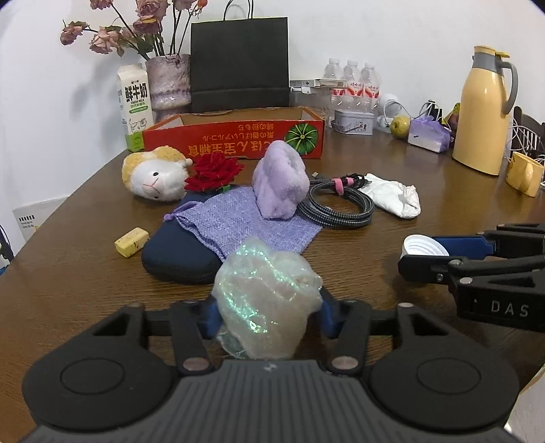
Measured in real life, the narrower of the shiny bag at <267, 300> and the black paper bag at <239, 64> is the shiny bag.
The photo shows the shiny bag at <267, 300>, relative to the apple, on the left.
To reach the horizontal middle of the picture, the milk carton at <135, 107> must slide right.
